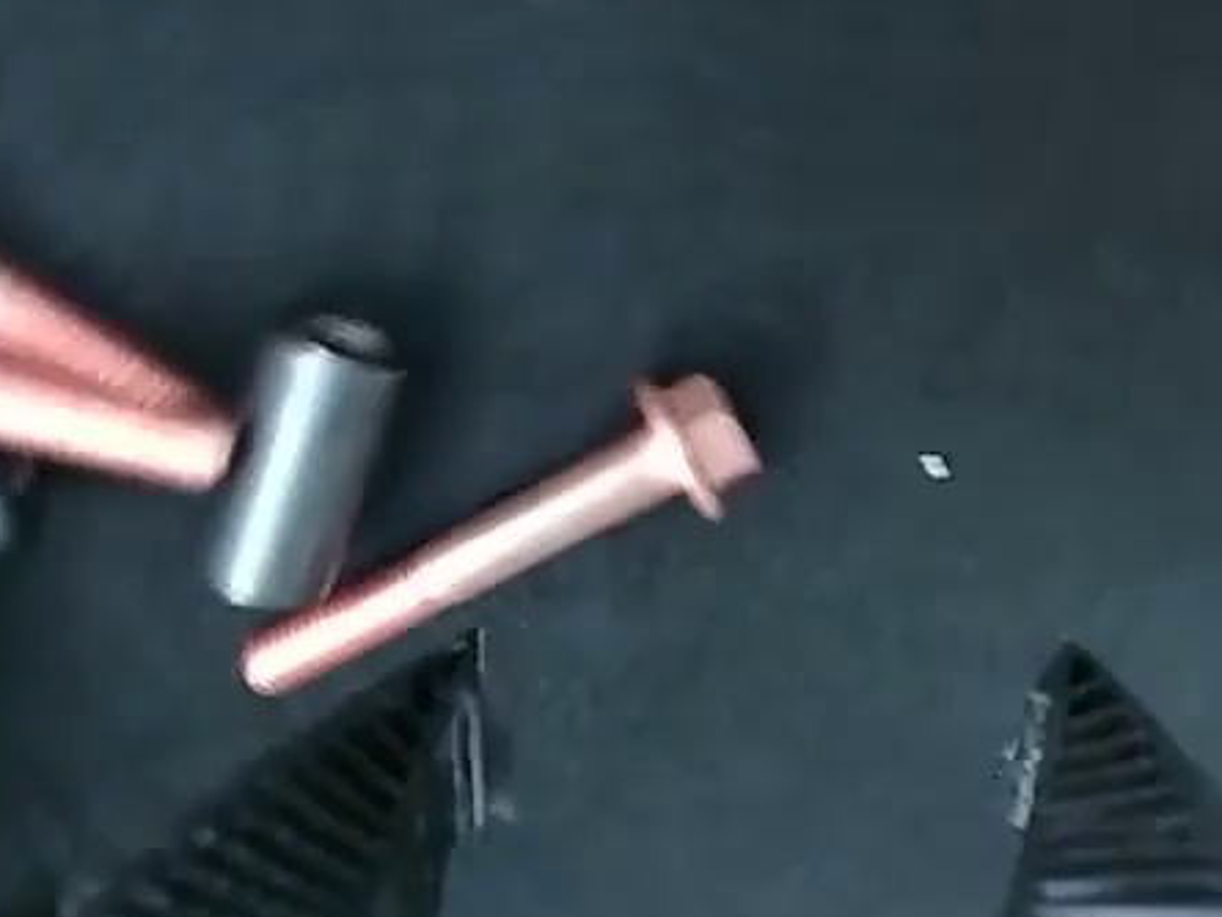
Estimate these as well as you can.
**Question:** how wide would u say the grey sleeve near (298,461) is
**Answer:** 16 mm

**Question:** the depth at the copper bolt near (505,535)?
**Answer:** 177 mm

**Question:** If I'm looking through this camera, how far away is the grey sleeve near (298,461)?
**Answer:** 161 mm

